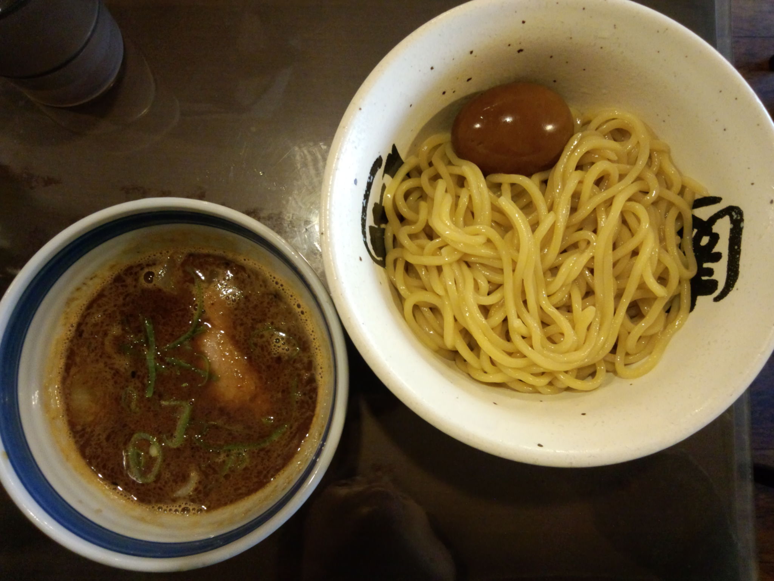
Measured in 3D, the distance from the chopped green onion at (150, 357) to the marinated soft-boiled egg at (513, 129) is 18.8 centimeters.
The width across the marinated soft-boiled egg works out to 3.7 centimeters.
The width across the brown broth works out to 11.6 centimeters.
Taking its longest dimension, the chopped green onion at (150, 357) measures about 3.5 centimeters.
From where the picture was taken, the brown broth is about 27.3 centimeters away.
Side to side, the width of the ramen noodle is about 12.7 centimeters.
